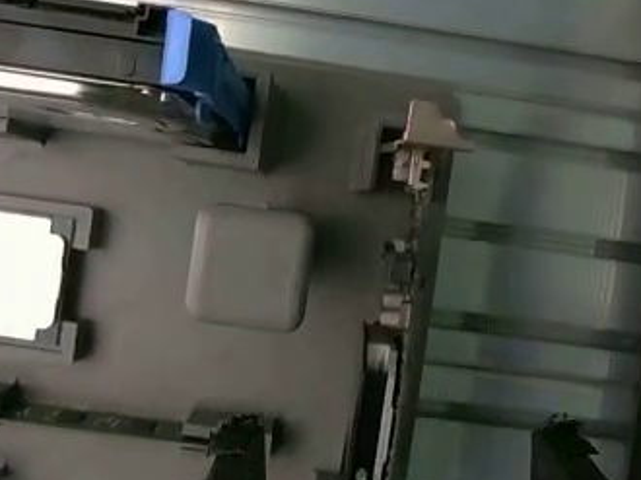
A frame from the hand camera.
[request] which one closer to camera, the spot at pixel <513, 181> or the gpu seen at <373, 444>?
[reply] The gpu seen at <373, 444>
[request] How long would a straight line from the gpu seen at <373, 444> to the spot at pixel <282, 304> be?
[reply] 89 millimetres
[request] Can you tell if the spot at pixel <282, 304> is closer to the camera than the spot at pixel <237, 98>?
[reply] Yes
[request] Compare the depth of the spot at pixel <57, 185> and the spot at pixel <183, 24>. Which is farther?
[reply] The spot at pixel <57, 185>
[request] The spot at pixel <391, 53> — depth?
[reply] 329 millimetres
